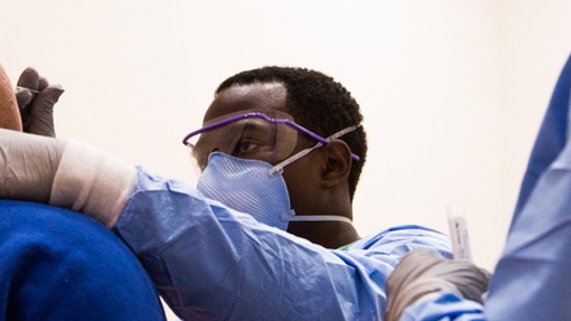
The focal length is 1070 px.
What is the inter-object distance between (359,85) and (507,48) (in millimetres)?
947

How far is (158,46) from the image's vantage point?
9.52ft

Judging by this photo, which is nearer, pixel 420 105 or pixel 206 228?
pixel 206 228

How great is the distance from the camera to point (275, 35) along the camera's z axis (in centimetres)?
325

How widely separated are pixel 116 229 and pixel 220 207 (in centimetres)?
16

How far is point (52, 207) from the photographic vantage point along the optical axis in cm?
114

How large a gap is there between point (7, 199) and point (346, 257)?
0.56m

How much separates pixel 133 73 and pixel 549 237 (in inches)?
85.8

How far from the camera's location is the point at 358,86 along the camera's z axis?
351 cm

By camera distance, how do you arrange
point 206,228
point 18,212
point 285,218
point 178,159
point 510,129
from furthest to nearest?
point 510,129
point 178,159
point 285,218
point 206,228
point 18,212

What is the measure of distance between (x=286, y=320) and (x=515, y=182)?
9.56 feet

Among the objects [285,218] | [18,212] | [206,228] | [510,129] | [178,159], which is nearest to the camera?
[18,212]

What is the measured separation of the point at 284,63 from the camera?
324 cm

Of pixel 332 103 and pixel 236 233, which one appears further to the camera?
pixel 332 103

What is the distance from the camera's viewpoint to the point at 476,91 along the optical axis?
405 cm

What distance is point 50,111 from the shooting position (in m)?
1.51

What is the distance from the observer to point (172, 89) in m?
2.92

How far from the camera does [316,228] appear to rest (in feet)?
6.43

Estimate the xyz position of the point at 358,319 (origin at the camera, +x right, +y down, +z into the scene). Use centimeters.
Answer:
(10, 22, 144)

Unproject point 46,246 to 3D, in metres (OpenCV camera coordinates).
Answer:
(-0.23, 0.08, 1.02)

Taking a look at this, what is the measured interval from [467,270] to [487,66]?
322 centimetres

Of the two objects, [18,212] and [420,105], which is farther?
[420,105]

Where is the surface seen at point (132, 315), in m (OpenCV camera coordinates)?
(-0.14, 0.14, 1.00)
